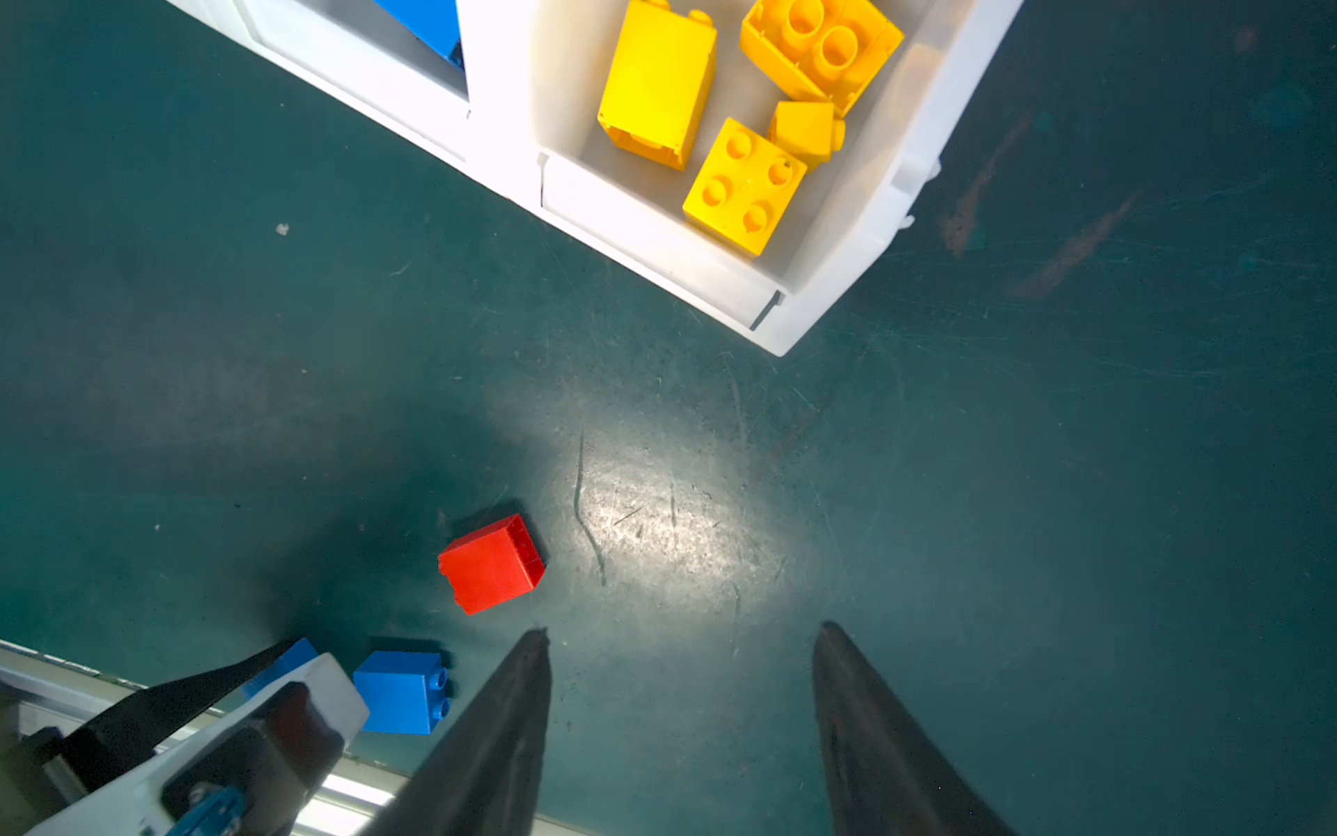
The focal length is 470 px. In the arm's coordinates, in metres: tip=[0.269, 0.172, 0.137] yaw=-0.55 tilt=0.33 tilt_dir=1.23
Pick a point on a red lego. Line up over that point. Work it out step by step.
Red lego: at (491, 565)
Spot straight below the gripper: (688, 476)
Offset right in the image ~ -0.093 m
Offset up in the image ~ -0.038 m
Image right, in the arm's axes = (cos(yaw), sin(yaw)) = (cos(-0.55), sin(-0.55)) = (0.853, -0.523)
Image up, in the arm's axes = (-sin(yaw), cos(yaw)) = (0.523, 0.853)
Move = offset right * image right + offset up * image up = -0.093 * (0.853, -0.523) + (-0.038) * (0.523, 0.853) = (-0.099, 0.016) m
Target = tip + move = (0.269, 0.172) + (-0.099, 0.016) = (0.170, 0.188) m
Length of the move = sqrt((-0.099)**2 + 0.016**2) = 0.100 m
Already lined up (within 0.02 m)? 0.100 >= 0.02, so no
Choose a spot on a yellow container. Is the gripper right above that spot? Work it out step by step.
Yellow container: at (867, 240)
Spot straight below the gripper: (688, 476)
Offset right in the image ~ 0.051 m
Offset up in the image ~ 0.087 m
Image right, in the arm's axes = (cos(yaw), sin(yaw)) = (cos(-0.55), sin(-0.55)) = (0.853, -0.523)
Image up, in the arm's axes = (-sin(yaw), cos(yaw)) = (0.523, 0.853)
Move = offset right * image right + offset up * image up = 0.051 * (0.853, -0.523) + 0.087 * (0.523, 0.853) = (0.089, 0.048) m
Target = tip + move = (0.269, 0.172) + (0.089, 0.048) = (0.358, 0.220) m
Length of the move = sqrt(0.089**2 + 0.048**2) = 0.101 m
Lined up (within 0.02 m)? 0.101 >= 0.02, so no
